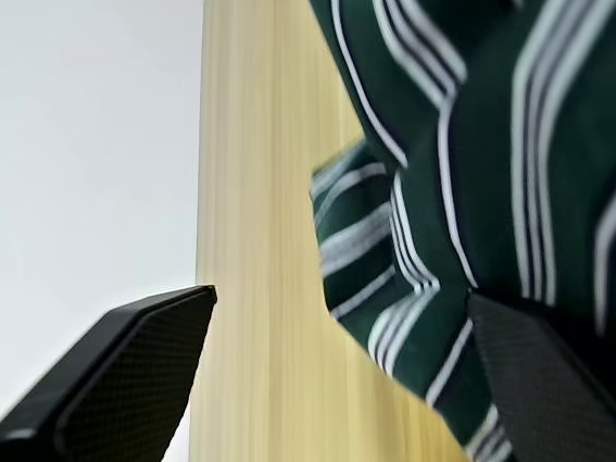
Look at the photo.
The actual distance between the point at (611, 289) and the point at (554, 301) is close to 13 millimetres.
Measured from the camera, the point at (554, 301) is 78 millimetres away.
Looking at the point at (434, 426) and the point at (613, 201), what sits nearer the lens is the point at (613, 201).
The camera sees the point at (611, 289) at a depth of 67 millimetres.
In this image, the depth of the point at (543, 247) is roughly 82 millimetres.
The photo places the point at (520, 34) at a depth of 85 millimetres.
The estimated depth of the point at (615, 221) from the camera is 67 millimetres.
